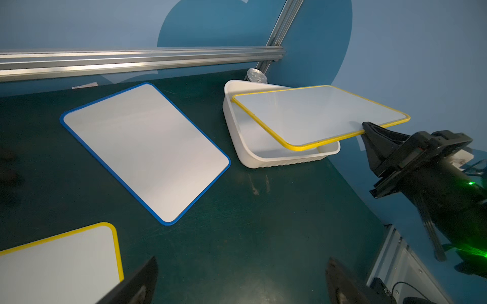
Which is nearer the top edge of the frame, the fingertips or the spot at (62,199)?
the spot at (62,199)
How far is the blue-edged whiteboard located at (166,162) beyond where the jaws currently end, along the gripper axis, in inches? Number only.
10.3
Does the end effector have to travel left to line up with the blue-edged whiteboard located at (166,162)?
yes
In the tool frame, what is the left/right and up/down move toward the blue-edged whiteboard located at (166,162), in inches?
6.2 to the left / 3.0 down
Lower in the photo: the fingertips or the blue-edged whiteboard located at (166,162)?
the fingertips
